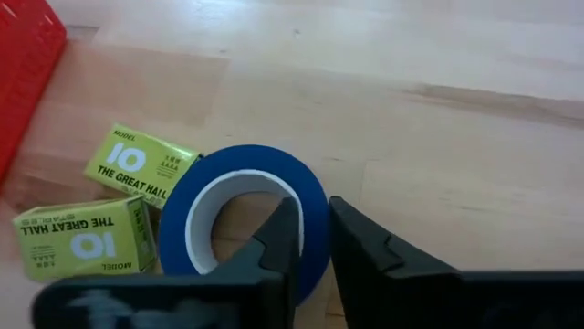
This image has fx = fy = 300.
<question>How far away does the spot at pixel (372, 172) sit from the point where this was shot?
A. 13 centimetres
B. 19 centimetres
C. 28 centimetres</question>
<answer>A</answer>
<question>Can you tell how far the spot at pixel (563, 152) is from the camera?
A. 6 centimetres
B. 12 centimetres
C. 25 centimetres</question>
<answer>B</answer>
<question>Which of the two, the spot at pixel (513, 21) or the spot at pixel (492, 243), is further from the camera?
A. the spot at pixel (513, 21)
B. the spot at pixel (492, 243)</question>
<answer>A</answer>
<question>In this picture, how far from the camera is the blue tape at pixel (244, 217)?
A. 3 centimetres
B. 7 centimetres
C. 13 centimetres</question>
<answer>C</answer>
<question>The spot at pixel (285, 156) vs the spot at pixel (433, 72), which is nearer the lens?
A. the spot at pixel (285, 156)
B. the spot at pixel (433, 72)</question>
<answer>A</answer>
